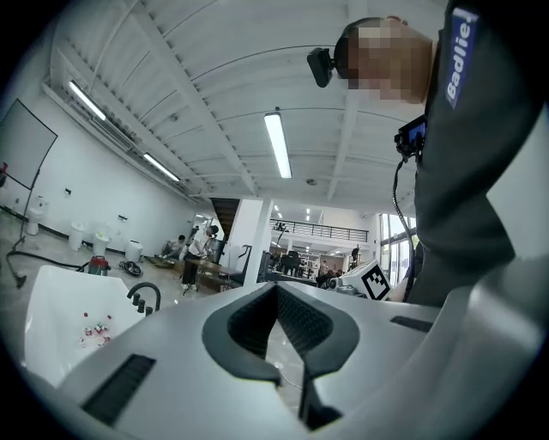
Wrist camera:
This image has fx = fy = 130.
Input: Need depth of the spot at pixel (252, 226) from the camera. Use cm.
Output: Roughly 422.0 cm.
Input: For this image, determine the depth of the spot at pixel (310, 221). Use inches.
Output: Roughly 207.8 in.
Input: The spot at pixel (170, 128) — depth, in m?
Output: Roughly 1.864 m.
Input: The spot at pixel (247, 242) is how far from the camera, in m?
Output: Roughly 4.035 m.
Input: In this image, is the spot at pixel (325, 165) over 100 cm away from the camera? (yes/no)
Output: Yes.
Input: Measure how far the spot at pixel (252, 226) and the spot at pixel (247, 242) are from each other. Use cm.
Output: Roughly 56.4 cm.
